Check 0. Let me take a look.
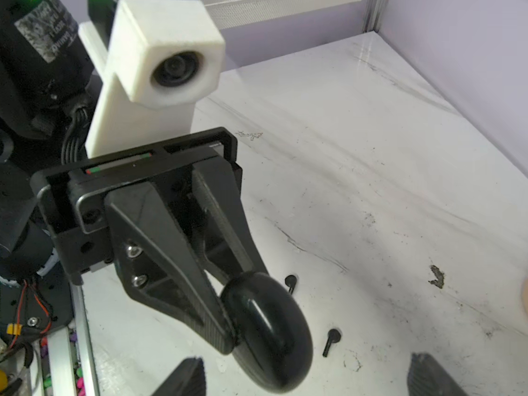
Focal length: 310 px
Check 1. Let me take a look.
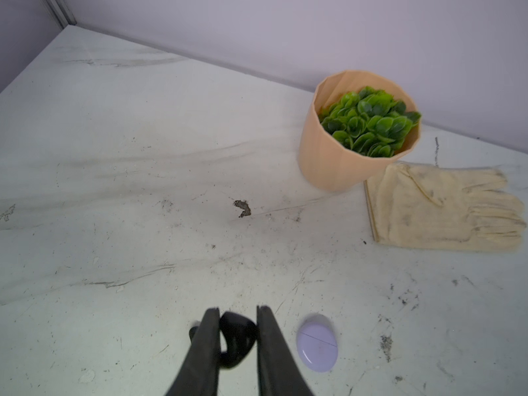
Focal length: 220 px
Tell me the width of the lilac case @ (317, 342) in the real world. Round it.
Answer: About 5 centimeters
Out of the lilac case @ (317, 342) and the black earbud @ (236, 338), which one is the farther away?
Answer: The lilac case
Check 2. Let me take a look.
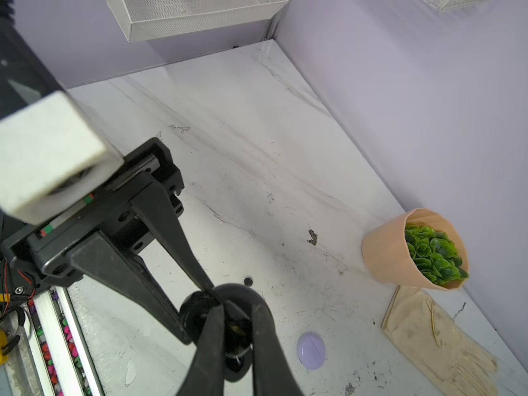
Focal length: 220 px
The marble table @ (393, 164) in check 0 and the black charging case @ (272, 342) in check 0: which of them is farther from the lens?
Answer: The marble table
